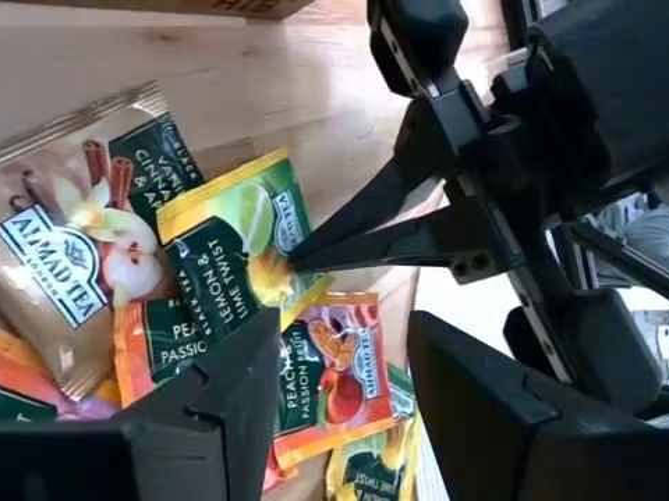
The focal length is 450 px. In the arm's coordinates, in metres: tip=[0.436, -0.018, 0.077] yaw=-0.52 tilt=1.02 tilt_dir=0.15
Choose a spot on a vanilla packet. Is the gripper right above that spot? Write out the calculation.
Vanilla packet: at (59, 251)
Going straight down, the gripper lands at: (187, 337)
Gap right in the image ~ -0.043 m
Gap up in the image ~ 0.023 m
Image right, in the arm's axes = (cos(yaw), sin(yaw)) = (cos(-0.52), sin(-0.52)) = (0.868, -0.497)
Image up, in the arm's axes = (-sin(yaw), cos(yaw)) = (0.497, 0.868)
Move = gap right * image right + gap up * image up = -0.043 * (0.868, -0.497) + 0.023 * (0.497, 0.868) = (-0.026, 0.041) m
New position = tip + move = (0.436, -0.018) + (-0.026, 0.041) = (0.410, 0.023) m
Distance to move = sqrt((-0.026)**2 + 0.041**2) = 0.049 m
Lined up (within 0.02 m)? 0.049 >= 0.02, so no
